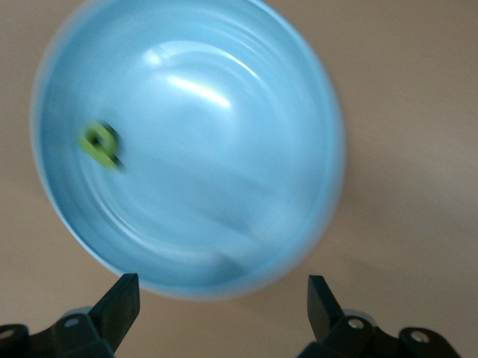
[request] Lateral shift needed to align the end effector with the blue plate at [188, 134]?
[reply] 26 millimetres to the left
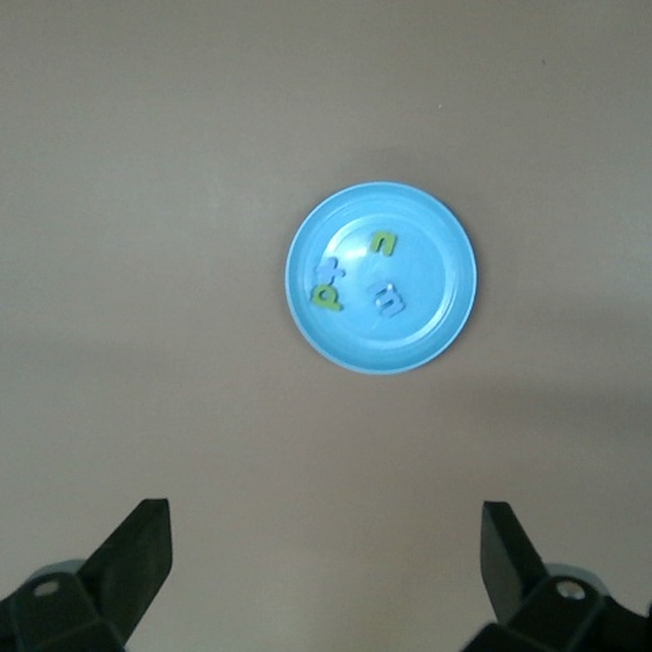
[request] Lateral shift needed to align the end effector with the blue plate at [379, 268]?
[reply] 32 millimetres to the right
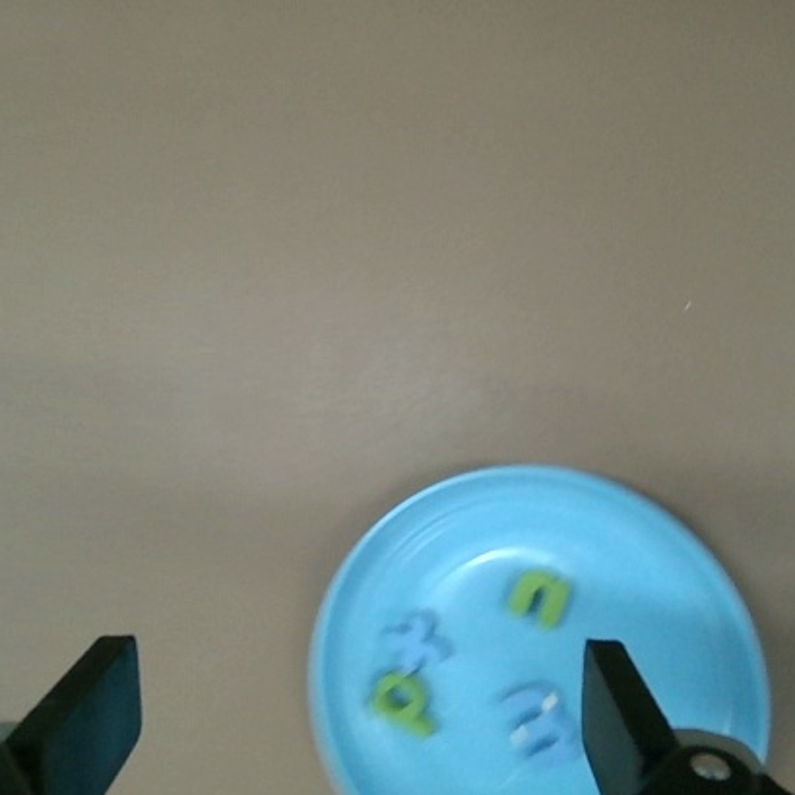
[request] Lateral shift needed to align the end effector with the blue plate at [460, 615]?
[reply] 35 millimetres to the right
